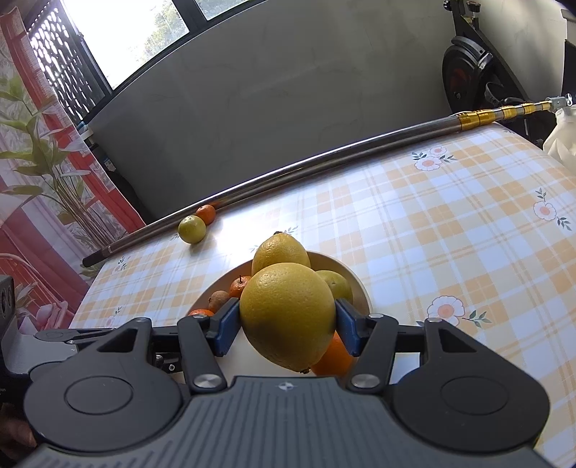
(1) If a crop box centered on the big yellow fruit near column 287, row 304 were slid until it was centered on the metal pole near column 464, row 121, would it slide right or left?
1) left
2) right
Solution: 2
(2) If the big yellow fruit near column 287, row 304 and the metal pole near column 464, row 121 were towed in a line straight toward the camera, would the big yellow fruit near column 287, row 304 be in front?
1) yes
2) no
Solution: 1
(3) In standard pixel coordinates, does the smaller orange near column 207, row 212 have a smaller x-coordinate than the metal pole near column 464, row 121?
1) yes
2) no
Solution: 1
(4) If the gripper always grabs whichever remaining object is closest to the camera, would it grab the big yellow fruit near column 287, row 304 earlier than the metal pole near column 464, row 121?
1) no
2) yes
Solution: 2
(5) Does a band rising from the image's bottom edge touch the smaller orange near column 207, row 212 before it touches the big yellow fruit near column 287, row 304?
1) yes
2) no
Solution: 2
